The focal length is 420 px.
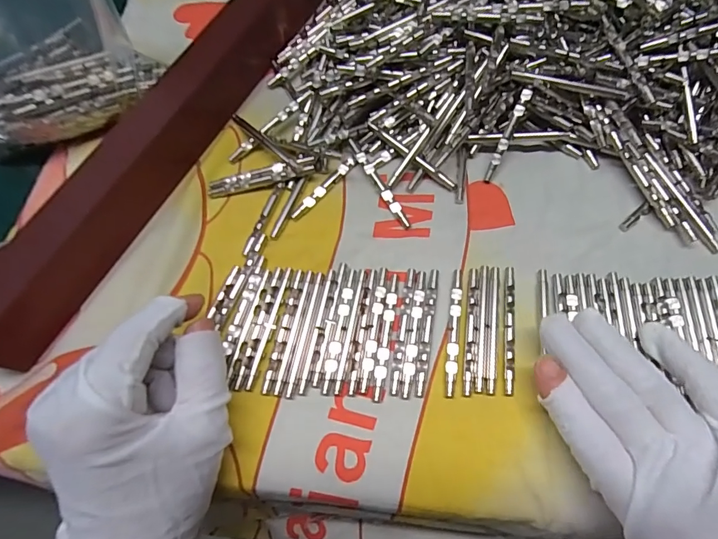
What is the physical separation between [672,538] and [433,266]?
153 mm

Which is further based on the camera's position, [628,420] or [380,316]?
[380,316]

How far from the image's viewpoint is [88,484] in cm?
16.6

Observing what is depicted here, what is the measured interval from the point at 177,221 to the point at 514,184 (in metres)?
0.20

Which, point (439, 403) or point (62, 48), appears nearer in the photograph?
point (439, 403)

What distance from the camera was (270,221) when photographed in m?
0.26

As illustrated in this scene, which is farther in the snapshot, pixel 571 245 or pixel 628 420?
pixel 571 245

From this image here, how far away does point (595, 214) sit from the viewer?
23.9 centimetres

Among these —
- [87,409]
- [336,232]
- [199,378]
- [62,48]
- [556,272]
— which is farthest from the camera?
[62,48]

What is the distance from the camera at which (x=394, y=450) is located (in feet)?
0.67

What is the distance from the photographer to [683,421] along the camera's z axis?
168 millimetres

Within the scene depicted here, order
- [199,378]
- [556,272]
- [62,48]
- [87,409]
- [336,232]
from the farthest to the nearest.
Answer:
[62,48] → [336,232] → [556,272] → [199,378] → [87,409]

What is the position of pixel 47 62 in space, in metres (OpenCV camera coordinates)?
(-0.194, -0.131, 0.280)

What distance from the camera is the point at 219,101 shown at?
11.14 inches

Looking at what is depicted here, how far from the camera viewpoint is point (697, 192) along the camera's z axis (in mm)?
233

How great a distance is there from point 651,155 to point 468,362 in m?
0.17

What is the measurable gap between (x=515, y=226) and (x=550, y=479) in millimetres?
134

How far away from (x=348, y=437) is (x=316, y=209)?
13.1 centimetres

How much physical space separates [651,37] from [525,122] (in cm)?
8.1

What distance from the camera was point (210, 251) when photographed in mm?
256

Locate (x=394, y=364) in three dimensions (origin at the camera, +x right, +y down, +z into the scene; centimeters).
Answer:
(1.9, 4.9, 21.7)

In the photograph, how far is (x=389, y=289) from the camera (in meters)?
0.23

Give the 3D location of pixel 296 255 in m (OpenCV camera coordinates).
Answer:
(-0.035, -0.009, 0.248)
